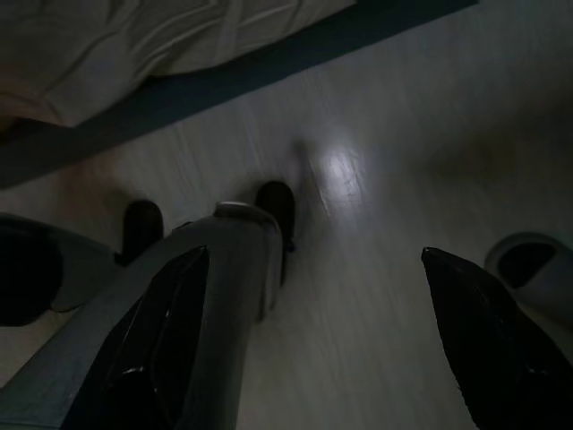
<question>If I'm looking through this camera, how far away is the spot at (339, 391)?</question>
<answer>Roughly 655 mm</answer>
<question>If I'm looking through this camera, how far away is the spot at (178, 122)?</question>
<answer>Roughly 641 mm</answer>
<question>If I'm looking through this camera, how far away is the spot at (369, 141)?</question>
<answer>Roughly 601 mm</answer>
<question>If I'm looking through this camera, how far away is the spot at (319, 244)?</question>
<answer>Roughly 646 mm</answer>
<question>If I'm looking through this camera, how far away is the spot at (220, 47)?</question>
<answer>Roughly 339 mm</answer>
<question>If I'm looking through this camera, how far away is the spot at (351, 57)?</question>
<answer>Roughly 594 mm</answer>
